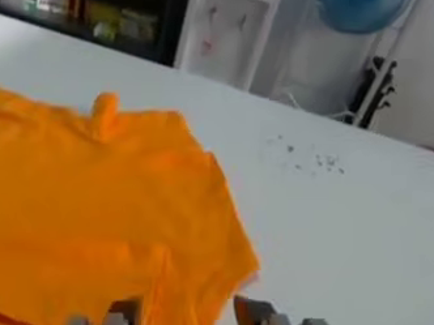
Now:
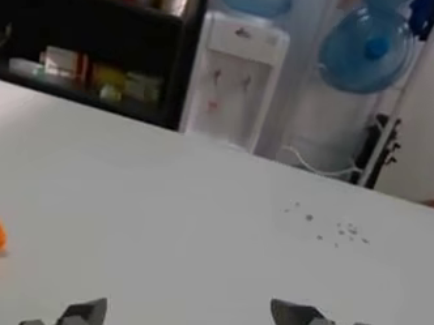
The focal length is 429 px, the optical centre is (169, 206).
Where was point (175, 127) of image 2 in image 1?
[170, 63]
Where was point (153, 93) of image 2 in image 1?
[148, 31]
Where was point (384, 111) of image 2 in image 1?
[381, 53]
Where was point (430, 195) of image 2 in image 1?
[422, 139]
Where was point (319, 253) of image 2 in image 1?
[297, 182]
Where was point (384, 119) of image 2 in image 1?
[380, 61]
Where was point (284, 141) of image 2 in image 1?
[278, 84]
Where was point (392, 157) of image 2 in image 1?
[386, 101]
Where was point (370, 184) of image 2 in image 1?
[362, 128]
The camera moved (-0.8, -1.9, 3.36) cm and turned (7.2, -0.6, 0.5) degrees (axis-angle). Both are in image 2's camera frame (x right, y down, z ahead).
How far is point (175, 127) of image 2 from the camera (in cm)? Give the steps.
Same point in image 1: (170, 63)
Lens distortion: small
Without the rotation = (170, 63) rotated by (-7.2, 0.6, -0.5) degrees = (173, 121)
Shift in y = 121 - 127 = -6 px, too small to triangulate
Depth ≈ 177.6 cm
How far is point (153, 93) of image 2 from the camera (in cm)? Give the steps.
Same point in image 1: (148, 31)
Lens distortion: small
Without the rotation = (148, 31) rotated by (-7.2, 0.6, -0.5) degrees = (152, 91)
Shift in y = 91 - 93 = -2 px, too small to triangulate
Depth ≈ 187.0 cm
